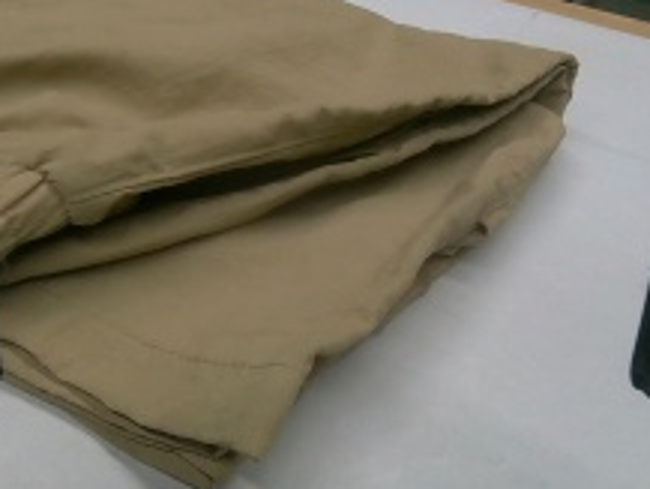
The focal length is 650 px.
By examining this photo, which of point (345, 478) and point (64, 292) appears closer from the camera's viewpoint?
point (345, 478)

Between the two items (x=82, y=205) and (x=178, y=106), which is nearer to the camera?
(x=82, y=205)

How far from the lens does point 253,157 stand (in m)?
0.20

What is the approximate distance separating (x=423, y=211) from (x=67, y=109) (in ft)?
0.40

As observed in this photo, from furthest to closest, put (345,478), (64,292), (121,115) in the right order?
1. (121,115)
2. (64,292)
3. (345,478)

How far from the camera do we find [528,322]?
197 millimetres

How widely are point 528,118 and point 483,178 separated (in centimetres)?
5.2

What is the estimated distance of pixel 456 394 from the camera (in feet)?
0.56

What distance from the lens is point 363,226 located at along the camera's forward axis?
0.20 m

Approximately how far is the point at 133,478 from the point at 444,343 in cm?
9.0

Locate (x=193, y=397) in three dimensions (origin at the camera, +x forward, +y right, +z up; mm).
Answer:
(145, -30, -34)

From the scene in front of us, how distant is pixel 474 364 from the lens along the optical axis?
181mm

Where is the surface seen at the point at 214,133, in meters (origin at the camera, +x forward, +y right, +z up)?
(0.197, -0.034, 0.034)

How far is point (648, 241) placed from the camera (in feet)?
0.78

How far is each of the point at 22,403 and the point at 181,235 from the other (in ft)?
0.21

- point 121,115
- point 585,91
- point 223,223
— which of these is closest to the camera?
point 223,223

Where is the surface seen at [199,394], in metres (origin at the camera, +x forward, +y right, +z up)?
(0.145, -0.029, -0.034)

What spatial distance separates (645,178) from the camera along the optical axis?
0.27 meters

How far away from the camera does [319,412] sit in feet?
0.53

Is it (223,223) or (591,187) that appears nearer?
(223,223)

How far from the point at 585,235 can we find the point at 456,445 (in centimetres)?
10.8

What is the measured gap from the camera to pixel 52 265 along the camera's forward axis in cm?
17.1

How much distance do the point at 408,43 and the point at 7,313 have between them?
19.6 centimetres
